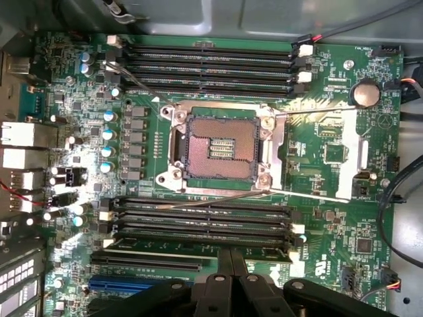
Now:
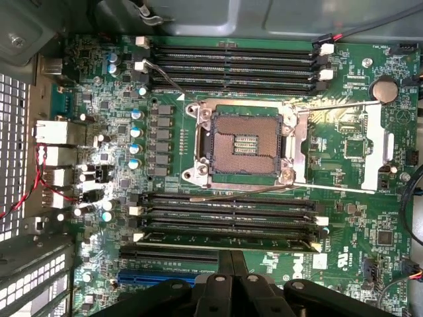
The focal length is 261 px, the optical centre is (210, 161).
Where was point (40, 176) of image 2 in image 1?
[7, 179]
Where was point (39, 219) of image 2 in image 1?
[5, 224]
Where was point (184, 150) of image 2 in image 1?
[159, 153]
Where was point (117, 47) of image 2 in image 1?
[90, 46]
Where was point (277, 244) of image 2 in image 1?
[251, 252]
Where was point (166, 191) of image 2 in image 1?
[139, 196]
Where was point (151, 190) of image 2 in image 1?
[125, 194]
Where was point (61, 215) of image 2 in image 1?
[31, 219]
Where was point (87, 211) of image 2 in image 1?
[59, 214]
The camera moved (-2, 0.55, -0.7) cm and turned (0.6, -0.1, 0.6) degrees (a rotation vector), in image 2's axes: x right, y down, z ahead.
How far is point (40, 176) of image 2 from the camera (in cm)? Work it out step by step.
In image 1: (7, 179)
Lens distortion: small
Corrected for the turn = (7, 179) rotated by (-0.6, 0.1, -0.6) degrees = (8, 184)
Parallax in x = 8 - 40 = -32 px
Pixels from centre = 8 - 210 = -202 px
Depth = (focal length * move right - pixels from centre * move ahead) / parallax = (261 * (-2) - (-202) * (-0.7)) / (-32) = (-522 - 141.4) / (-32) = -663.4 / (-32) = 20.7 cm
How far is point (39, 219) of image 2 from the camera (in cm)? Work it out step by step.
In image 1: (5, 224)
Lens distortion: small
Corrected for the turn = (5, 224) rotated by (-0.6, 0.1, -0.6) degrees = (6, 229)
Parallax in x = 6 - 39 = -33 px
Pixels from centre = 6 - 210 = -204 px
Depth = (focal length * move right - pixels from centre * move ahead) / parallax = (261 * (-2) - (-204) * (-0.7)) / (-33) = (-522 - 142.8) / (-33) = -664.8 / (-33) = 20.1 cm
